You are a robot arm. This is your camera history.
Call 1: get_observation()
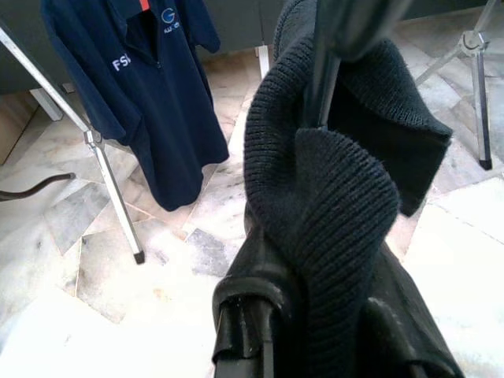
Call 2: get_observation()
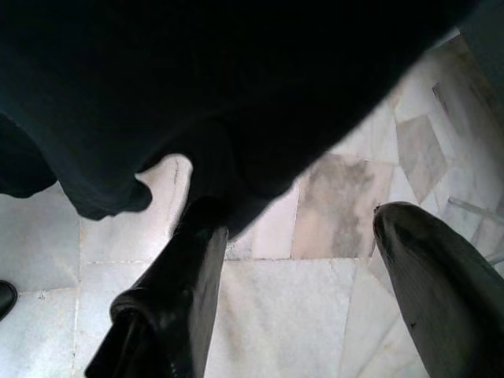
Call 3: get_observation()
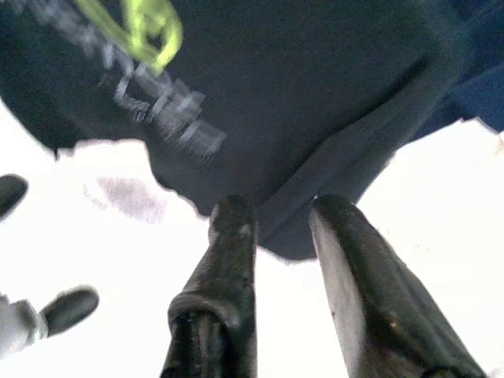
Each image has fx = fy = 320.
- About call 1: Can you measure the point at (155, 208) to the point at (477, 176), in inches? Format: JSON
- {"answer_in": 39.8}
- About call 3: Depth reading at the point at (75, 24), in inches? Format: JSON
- {"answer_in": 10.1}
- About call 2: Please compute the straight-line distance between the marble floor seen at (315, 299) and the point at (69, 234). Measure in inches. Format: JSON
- {"answer_in": 24.0}
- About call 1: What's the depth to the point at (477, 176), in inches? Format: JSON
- {"answer_in": 38.4}
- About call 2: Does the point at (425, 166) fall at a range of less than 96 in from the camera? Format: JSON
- {"answer": true}
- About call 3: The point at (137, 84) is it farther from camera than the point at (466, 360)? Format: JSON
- {"answer": true}
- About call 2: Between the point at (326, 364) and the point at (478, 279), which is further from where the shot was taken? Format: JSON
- {"answer": "point at (326, 364)"}
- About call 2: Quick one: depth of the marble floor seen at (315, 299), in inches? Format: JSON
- {"answer_in": 33.7}
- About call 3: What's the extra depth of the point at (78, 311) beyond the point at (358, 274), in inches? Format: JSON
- {"answer_in": 21.9}
